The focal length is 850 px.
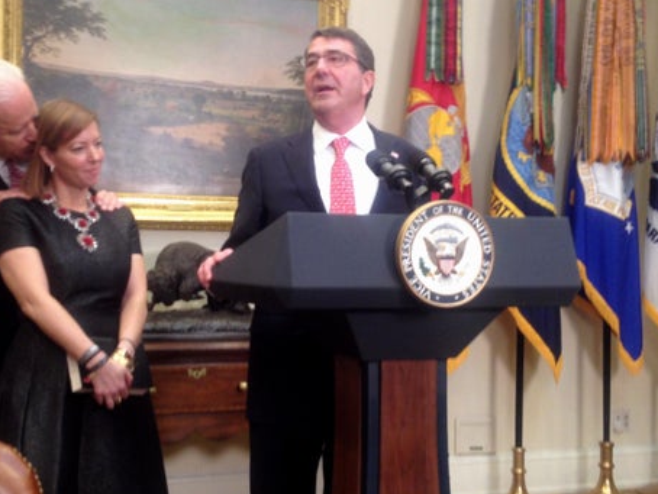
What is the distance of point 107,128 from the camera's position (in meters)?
3.25

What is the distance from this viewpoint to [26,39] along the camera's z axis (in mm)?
3129

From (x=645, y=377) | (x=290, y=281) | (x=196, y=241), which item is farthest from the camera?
(x=645, y=377)

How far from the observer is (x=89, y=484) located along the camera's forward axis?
5.86 ft

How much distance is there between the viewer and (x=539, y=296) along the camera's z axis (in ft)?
4.08

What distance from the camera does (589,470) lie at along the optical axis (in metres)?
4.03

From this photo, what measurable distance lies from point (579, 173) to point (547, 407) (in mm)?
1100

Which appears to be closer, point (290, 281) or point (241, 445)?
point (290, 281)

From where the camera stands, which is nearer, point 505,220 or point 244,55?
point 505,220

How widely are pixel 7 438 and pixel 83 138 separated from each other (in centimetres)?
65

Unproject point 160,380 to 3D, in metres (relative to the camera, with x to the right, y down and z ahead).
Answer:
(-0.57, 0.45, 2.88)

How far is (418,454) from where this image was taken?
125 centimetres

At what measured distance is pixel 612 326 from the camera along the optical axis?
3689 mm

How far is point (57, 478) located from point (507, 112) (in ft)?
8.16

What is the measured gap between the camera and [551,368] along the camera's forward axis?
3.89 metres

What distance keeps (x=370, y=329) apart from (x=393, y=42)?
272 cm

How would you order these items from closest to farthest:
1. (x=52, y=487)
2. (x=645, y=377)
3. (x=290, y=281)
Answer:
(x=290, y=281) → (x=52, y=487) → (x=645, y=377)

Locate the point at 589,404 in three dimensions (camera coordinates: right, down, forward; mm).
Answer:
(1216, 740, 4062)

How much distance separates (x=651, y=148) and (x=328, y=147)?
8.10 ft

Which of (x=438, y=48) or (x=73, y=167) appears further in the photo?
(x=438, y=48)

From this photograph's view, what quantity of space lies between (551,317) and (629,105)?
95 cm

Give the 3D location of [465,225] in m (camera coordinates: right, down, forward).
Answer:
(0.19, -0.03, 1.20)

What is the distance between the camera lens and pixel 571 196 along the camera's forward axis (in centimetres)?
374
